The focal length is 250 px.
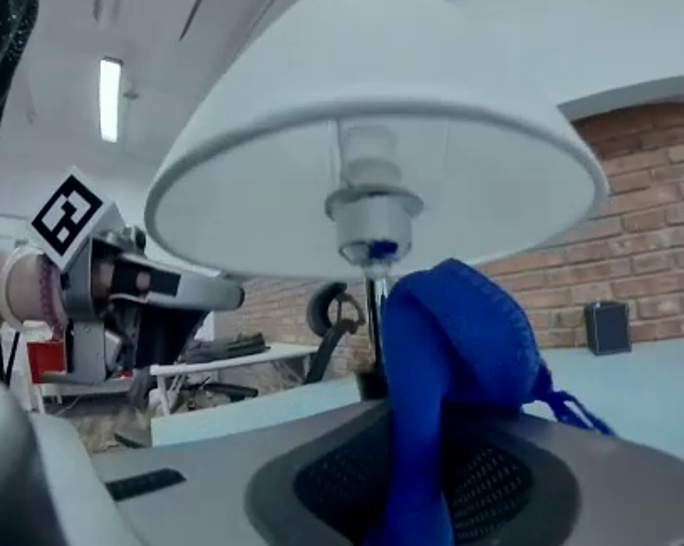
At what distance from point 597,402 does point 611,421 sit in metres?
0.06

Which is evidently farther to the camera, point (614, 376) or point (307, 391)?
point (307, 391)

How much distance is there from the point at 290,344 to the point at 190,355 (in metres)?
0.68

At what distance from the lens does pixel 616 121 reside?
0.39 meters

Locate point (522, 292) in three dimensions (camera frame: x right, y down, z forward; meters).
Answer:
(0.526, 0.057, 0.620)

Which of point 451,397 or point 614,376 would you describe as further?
point 614,376

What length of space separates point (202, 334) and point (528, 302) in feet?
13.24

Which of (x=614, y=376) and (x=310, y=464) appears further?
(x=614, y=376)

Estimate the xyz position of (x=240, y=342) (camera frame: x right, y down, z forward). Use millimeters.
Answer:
(-511, 336, 1259)

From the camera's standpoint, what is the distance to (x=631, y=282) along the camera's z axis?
37.6cm

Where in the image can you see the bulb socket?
(373, 221)

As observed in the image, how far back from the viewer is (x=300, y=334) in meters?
1.60

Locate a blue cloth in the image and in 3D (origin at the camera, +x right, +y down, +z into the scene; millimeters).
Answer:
[448, 354], at (40, 32, 90)

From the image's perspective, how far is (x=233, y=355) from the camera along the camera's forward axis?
1.20 m

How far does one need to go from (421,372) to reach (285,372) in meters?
1.68

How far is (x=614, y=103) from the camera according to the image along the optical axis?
1.158 feet

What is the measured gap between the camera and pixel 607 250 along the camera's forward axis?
43.1 cm

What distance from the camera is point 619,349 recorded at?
330 mm

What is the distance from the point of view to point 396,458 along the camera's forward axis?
89 millimetres
